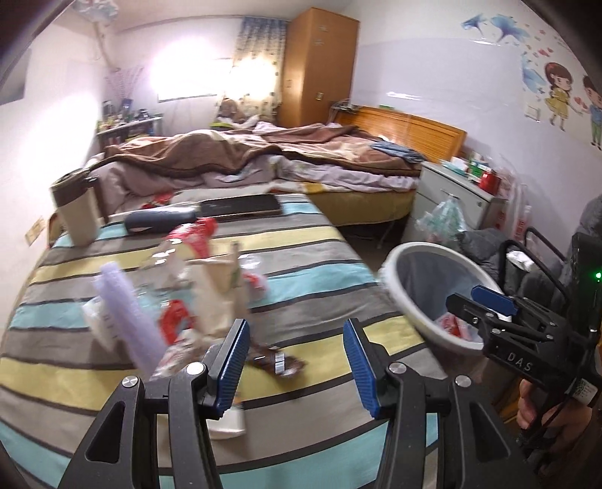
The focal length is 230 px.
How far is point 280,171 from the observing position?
875 mm

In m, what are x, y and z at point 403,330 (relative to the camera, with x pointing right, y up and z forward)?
(0.119, -0.076, 0.234)

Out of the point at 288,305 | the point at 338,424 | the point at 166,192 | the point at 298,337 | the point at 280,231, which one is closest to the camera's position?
the point at 338,424

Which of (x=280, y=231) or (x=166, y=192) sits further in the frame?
(x=166, y=192)

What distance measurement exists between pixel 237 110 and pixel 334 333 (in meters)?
2.785

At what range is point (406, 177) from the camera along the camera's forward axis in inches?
40.17

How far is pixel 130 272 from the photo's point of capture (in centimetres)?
26.0

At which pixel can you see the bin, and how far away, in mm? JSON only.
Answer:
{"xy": [410, 252], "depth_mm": 379}

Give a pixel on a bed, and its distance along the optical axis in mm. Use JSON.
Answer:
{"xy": [263, 158], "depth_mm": 831}

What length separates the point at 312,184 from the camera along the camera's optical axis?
905mm

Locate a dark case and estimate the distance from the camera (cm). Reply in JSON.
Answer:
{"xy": [162, 220], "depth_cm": 33.3}

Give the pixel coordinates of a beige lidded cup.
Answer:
(75, 211)

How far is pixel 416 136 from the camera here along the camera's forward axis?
4.131 ft

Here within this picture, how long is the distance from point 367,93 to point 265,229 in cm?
217.3

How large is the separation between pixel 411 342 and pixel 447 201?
870mm

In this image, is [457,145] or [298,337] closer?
[298,337]

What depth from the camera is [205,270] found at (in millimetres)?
222

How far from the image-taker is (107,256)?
276mm

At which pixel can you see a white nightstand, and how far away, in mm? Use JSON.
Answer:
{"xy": [455, 199], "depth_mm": 792}

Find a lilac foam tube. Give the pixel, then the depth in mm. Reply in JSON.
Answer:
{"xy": [126, 312], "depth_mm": 152}

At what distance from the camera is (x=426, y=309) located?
0.420 meters

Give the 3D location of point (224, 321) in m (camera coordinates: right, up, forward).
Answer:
(-0.064, -0.049, 0.188)

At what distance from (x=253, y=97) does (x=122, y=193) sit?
2.395m
